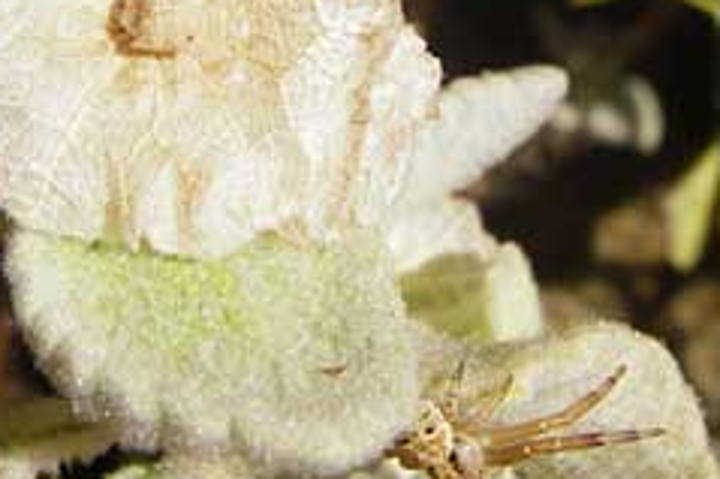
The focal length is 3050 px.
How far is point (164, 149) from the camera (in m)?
0.149
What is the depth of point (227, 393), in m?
0.143
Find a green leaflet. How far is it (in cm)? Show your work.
Position in the image: (227, 344)
Opposite edges: (16, 308), (417, 378)
Size in the image = sqrt((417 - 16)**2 + (378 - 308)**2) = 407 px
Real size ~ 1.9 cm
Depth = focal length * real size / size in the image = 3050 * 1.9 / 407 = 14.2 cm
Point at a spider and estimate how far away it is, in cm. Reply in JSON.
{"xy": [477, 456], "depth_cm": 15.9}
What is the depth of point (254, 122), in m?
0.149
